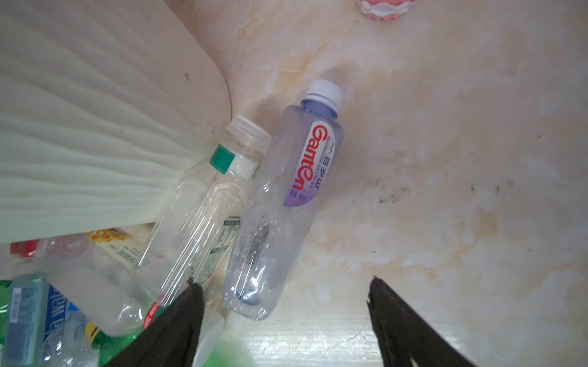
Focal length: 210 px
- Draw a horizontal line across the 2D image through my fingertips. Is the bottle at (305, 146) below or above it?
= Above.
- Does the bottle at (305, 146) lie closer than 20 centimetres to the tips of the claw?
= Yes.
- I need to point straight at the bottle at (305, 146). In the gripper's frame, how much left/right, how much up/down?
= 1.2 centimetres right / 3.9 centimetres up.
